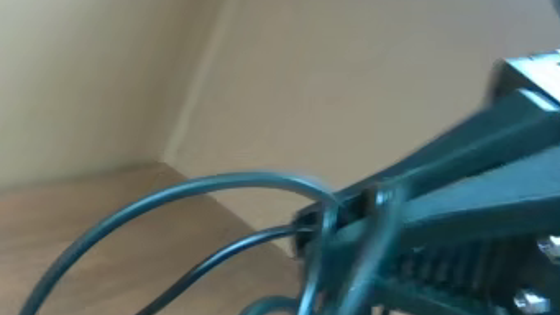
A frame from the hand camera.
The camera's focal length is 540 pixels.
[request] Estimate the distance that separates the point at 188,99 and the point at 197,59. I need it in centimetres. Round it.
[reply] I'd say 8 cm.
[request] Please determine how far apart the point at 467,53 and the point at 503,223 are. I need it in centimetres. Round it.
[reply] I get 70 cm.
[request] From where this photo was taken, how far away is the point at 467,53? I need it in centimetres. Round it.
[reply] It's about 78 cm away.
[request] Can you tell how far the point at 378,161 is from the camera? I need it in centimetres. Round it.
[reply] It's about 87 cm away.
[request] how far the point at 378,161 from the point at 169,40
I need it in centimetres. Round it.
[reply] Best guess: 40 cm.
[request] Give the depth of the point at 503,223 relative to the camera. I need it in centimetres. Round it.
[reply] I'd estimate 14 cm.
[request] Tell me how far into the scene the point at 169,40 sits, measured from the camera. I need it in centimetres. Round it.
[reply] The camera is 89 cm from the point at 169,40.
